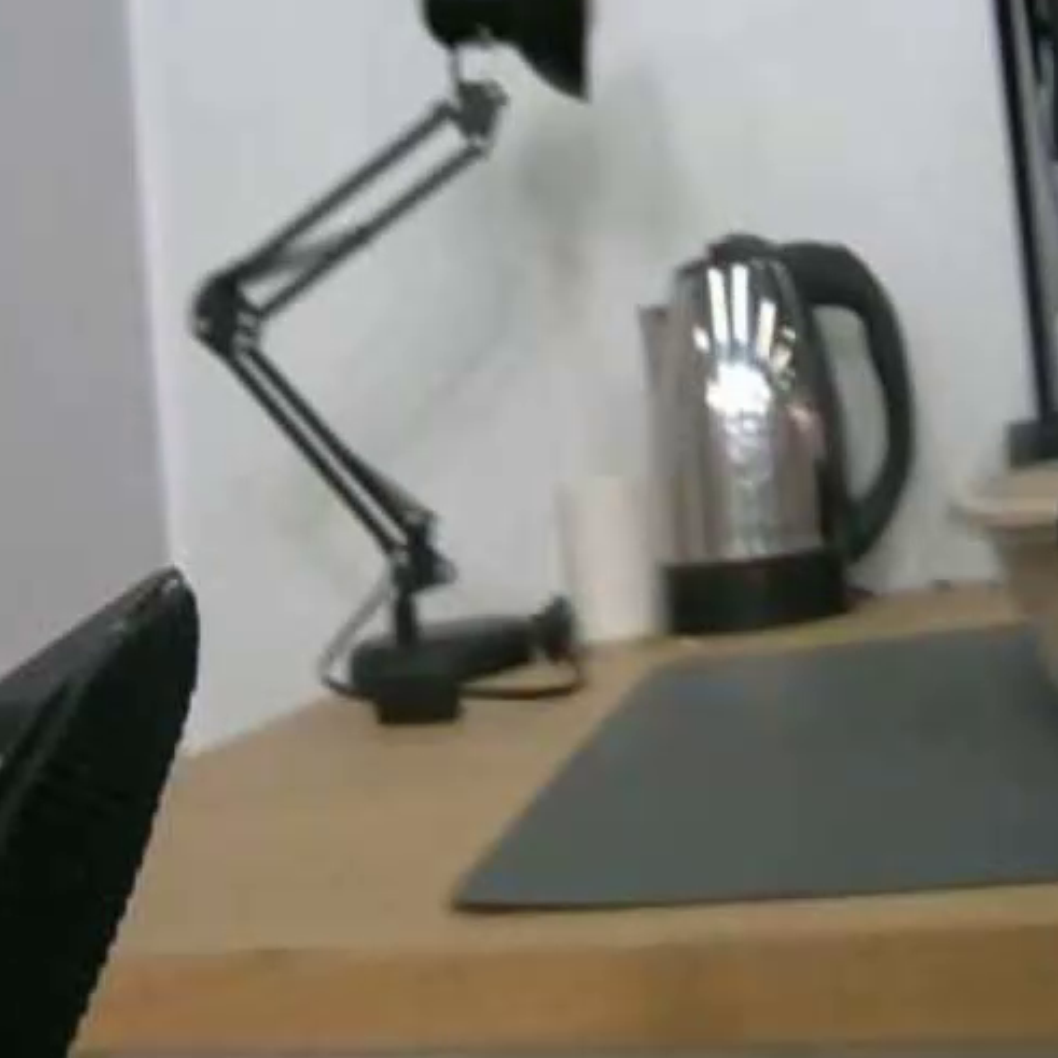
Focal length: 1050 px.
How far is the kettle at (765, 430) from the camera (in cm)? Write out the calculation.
Physical size ≈ 20.5 cm
Endpoints: (654, 439), (914, 419)
Size in pixels = √((914 − 654)² + (439 − 419)²) = 261 px
Depth = focal length × physical size ÷ size in pixels = 1050 × 20.5 ÷ 261 = 82.5 cm
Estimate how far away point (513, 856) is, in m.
0.320
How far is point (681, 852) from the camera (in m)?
0.294
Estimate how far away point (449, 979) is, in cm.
25.3
